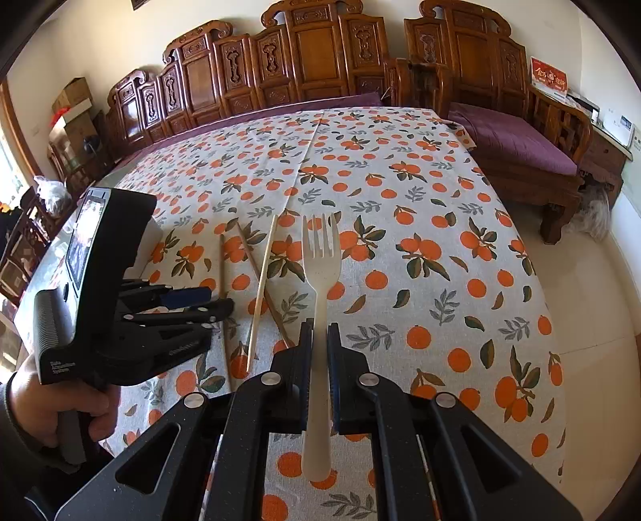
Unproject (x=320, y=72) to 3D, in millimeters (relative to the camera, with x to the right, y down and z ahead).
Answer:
(8, -987, 939)

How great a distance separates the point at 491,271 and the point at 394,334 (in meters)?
0.127

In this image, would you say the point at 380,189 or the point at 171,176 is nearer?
the point at 380,189

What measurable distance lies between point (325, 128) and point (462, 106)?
82.5cm

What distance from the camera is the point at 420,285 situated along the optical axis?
0.213 metres

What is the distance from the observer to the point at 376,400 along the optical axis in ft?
0.224

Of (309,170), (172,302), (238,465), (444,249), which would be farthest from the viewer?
(309,170)

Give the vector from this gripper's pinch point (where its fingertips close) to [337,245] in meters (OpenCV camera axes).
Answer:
(0.012, -0.053, 0.038)

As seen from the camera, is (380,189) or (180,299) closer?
(180,299)

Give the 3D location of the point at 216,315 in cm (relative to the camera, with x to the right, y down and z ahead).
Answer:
(-8.5, 3.7, 19.0)

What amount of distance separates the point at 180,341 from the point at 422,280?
203 millimetres

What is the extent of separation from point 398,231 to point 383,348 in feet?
0.433

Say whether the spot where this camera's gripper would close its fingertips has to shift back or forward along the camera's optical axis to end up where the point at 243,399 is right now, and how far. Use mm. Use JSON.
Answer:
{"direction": "back", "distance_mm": 63}

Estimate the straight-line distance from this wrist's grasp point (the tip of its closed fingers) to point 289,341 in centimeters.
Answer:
8.1

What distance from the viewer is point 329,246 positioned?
6.57 inches

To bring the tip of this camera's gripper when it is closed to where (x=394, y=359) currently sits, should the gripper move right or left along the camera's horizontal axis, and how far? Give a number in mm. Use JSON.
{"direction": "right", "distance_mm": 57}

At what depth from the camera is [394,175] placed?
32.4 centimetres

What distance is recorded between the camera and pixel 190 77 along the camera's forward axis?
0.987 meters

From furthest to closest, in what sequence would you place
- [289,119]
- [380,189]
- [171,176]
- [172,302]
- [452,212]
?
[289,119]
[171,176]
[380,189]
[452,212]
[172,302]

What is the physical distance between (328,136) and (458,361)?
0.447 metres

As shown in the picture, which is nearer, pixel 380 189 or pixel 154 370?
pixel 154 370

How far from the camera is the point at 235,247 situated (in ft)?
0.924

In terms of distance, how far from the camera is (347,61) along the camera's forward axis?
879mm

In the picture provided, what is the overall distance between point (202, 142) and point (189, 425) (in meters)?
0.740

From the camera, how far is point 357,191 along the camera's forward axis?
31.1 centimetres

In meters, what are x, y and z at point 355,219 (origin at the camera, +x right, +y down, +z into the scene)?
(0.041, -0.058, 0.279)

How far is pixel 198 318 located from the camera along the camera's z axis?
0.160m
